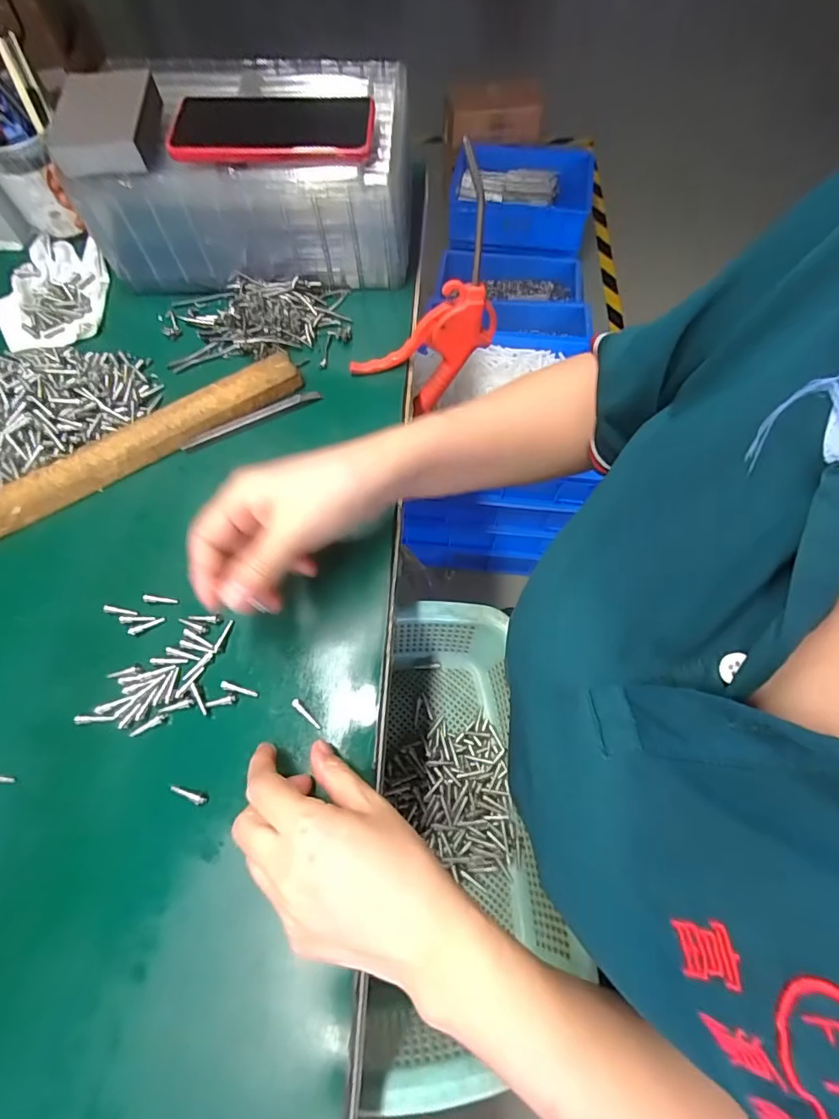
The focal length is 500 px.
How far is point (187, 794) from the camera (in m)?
0.30
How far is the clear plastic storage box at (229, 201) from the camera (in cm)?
47.2
